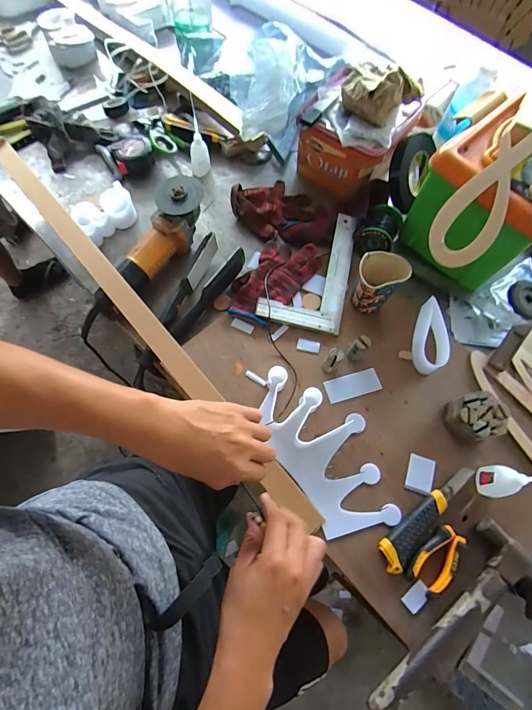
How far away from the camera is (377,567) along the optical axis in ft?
1.565

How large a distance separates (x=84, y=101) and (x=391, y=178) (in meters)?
0.721

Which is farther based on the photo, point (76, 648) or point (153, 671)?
point (153, 671)

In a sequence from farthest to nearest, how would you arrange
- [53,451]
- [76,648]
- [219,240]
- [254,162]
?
[53,451], [254,162], [219,240], [76,648]

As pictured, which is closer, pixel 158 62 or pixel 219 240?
pixel 219 240

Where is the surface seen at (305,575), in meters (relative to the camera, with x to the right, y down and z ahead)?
(0.041, 0.228, 0.340)

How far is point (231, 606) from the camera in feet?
1.024

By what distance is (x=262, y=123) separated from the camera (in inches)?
24.89

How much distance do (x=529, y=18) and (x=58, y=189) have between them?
1797mm

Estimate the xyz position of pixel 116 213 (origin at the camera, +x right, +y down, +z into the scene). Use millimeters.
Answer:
(-289, -270, 671)

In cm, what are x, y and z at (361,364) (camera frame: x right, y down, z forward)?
(16.3, 1.8, 59.2)

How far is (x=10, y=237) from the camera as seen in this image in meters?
1.098

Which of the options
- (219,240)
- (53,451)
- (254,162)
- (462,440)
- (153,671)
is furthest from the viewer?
(53,451)

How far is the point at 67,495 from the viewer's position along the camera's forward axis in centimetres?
44.2

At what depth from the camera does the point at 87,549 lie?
325 millimetres

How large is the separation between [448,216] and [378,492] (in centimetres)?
42.0

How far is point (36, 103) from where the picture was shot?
745 mm

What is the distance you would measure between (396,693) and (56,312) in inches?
61.50

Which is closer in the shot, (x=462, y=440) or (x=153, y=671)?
(x=153, y=671)

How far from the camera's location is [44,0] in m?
0.908

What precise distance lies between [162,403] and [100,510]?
0.683 ft

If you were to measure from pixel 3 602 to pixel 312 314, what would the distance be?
53.2 cm

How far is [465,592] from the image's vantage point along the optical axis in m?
0.455
